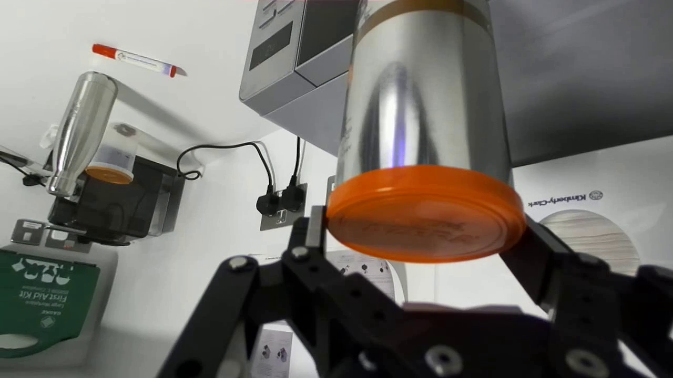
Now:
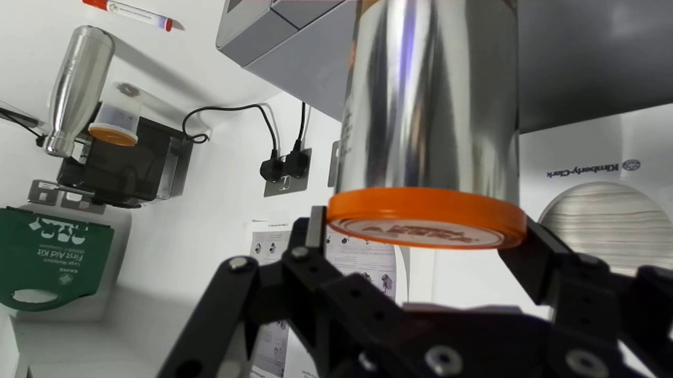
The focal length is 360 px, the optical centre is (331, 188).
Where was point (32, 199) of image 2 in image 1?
[15, 239]
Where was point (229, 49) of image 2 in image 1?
[252, 101]
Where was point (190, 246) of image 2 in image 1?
[183, 282]
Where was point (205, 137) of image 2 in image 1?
[197, 174]
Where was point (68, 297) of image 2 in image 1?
[49, 342]
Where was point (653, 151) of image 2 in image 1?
[612, 183]
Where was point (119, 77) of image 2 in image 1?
[117, 118]
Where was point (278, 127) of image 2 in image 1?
[273, 164]
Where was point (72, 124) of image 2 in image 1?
[75, 164]
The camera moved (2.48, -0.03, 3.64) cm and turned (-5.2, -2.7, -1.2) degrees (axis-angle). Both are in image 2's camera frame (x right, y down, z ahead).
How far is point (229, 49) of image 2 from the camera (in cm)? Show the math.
Same point in image 1: (252, 101)
Lens distortion: small
Without the rotation = (252, 101) rotated by (5.2, 2.7, 1.2) degrees = (270, 65)
Parallax in x = 270 - 229 = 41 px
Pixels from centre = 270 - 331 = -61 px
Depth = (focal length * move right - pixels from centre * move ahead) / parallax = (360 * 2.48 - (-61) * 3.64) / 41 = (892.8 - (-222.04)) / 41 = 1114.84 / 41 = 27.2 cm
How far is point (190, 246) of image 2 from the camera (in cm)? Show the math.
Same point in image 1: (183, 282)
Lens distortion: small
Without the rotation = (183, 282) rotated by (5.2, 2.7, 1.2) degrees = (203, 244)
Parallax in x = 203 - 190 = 13 px
Pixels from centre = 203 - 331 = -128 px
Depth = (focal length * move right - pixels from centre * move ahead) / parallax = (360 * 2.48 - (-128) * 3.64) / 13 = (892.8 - (-465.92)) / 13 = 1358.72 / 13 = 104.5 cm
